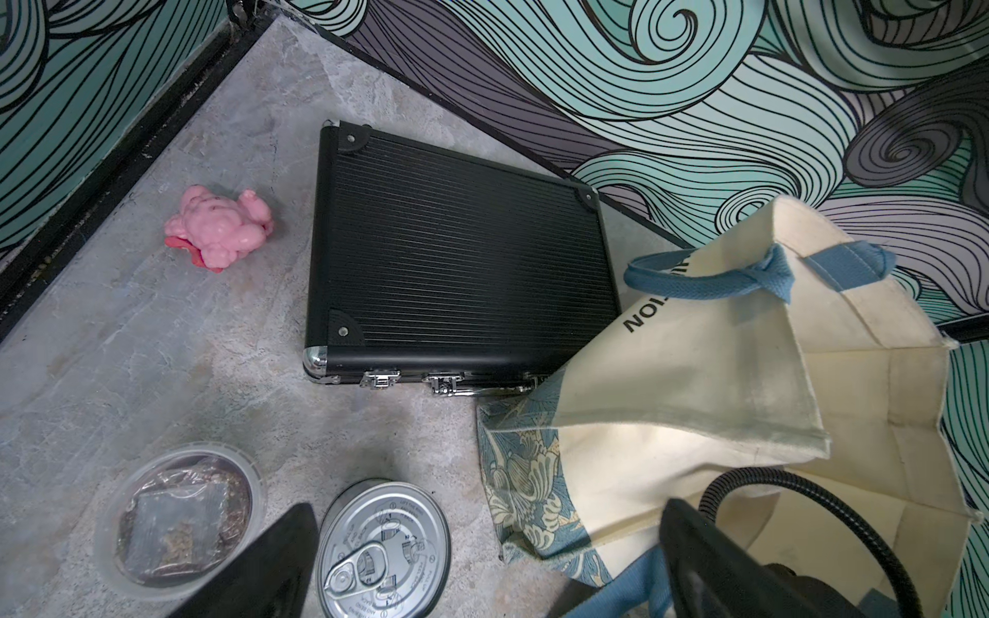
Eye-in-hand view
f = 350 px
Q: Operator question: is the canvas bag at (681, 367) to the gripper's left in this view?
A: no
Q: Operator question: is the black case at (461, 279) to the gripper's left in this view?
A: yes
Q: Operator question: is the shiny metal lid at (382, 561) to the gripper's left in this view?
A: yes
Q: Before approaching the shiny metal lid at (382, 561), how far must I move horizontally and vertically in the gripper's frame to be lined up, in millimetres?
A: left 59 / down 113
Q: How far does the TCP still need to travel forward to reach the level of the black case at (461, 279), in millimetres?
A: 210
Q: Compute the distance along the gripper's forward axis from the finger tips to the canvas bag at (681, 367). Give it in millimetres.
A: 95
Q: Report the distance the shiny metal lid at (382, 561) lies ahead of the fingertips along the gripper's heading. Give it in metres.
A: 0.052
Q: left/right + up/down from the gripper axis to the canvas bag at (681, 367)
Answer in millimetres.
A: right 106 / down 22
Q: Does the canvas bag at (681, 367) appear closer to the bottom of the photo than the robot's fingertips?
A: no
